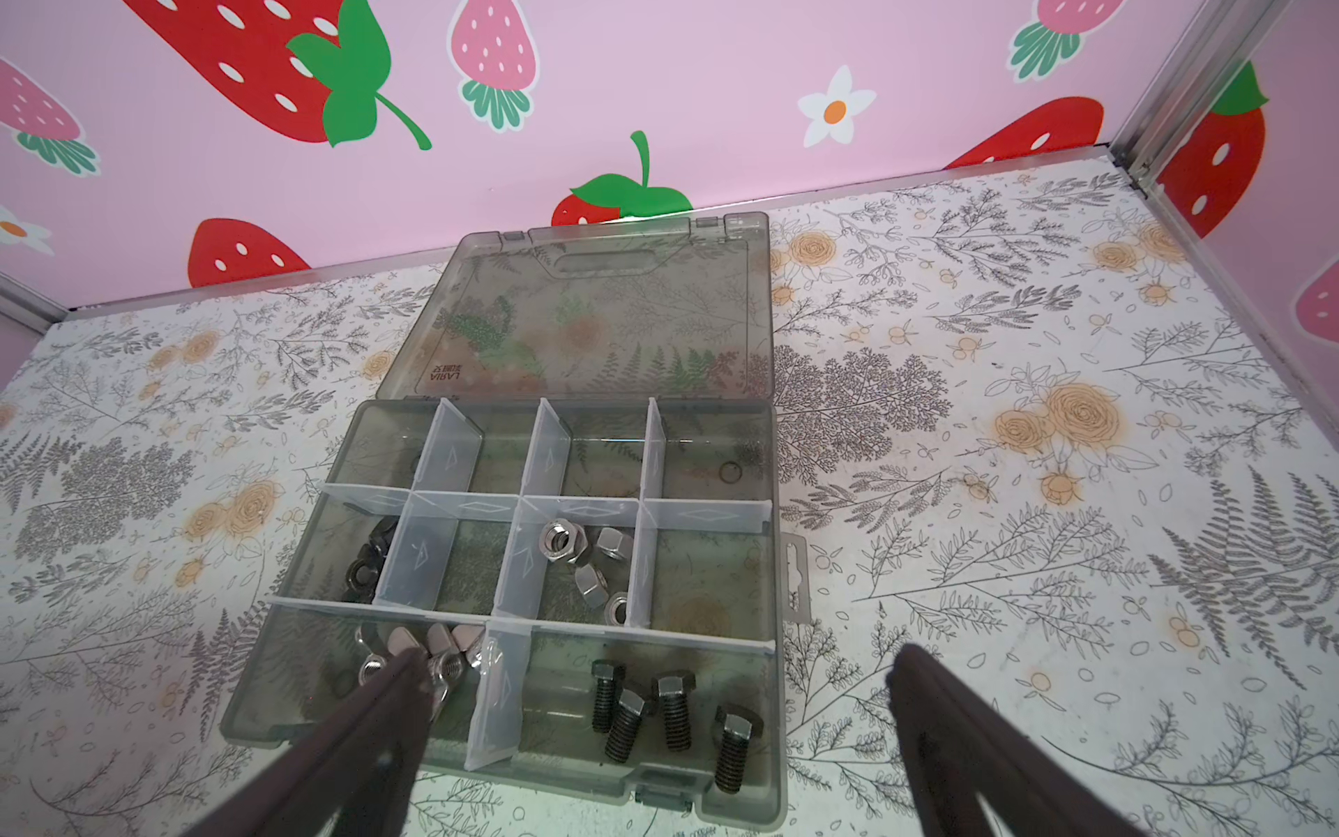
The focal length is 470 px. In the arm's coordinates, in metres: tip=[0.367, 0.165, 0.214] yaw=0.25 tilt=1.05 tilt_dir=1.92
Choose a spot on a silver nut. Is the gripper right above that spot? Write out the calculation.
Silver nut: pixel (565, 542)
Going straight down, the gripper lands at: (717, 709)
Offset right in the image ≈ -0.094 m
Offset up in the image ≈ 0.090 m
Image right, in the arm's axes = (cos(yaw), sin(yaw)) = (cos(0.25), sin(0.25)) = (0.969, 0.247)
Image up, in the arm's axes = (-sin(yaw), cos(yaw)) = (-0.247, 0.969)
Move = offset right × image right + offset up × image up = -0.094 × (0.969, 0.247) + 0.090 × (-0.247, 0.969) = (-0.113, 0.064) m
Target = tip + move = (0.367, 0.165) + (-0.113, 0.064) = (0.254, 0.229) m
Length of the move = √((-0.113)² + 0.064²) = 0.130 m
Lined up (within 0.02 m)? 0.130 ≥ 0.02, so no
